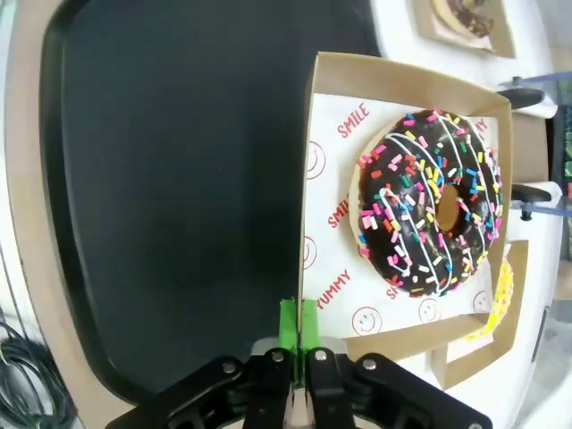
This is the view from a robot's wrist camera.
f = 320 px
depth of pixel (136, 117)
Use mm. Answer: Looking through the camera, pixel (136, 117) is about 201 mm away.
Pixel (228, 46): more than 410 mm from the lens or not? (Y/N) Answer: N
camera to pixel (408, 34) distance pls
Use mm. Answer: Looking through the camera, pixel (408, 34) is about 237 mm away.
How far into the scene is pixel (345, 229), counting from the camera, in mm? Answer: The depth of pixel (345, 229) is 144 mm.
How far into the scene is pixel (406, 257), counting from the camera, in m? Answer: Measured from the camera, pixel (406, 257) is 0.125 m away.
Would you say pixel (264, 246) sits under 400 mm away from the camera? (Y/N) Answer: Y
